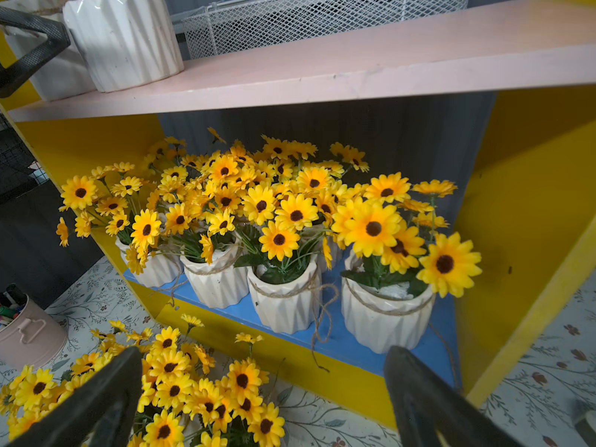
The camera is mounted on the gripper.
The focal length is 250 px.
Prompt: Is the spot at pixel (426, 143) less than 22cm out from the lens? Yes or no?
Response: No.

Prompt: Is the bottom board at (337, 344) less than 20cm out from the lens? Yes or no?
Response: No.

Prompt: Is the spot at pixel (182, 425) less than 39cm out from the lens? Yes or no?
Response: Yes.

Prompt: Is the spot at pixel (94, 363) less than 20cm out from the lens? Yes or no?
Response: No.

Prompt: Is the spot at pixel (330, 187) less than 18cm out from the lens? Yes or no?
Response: No.

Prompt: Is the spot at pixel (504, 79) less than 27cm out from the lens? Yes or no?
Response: Yes.

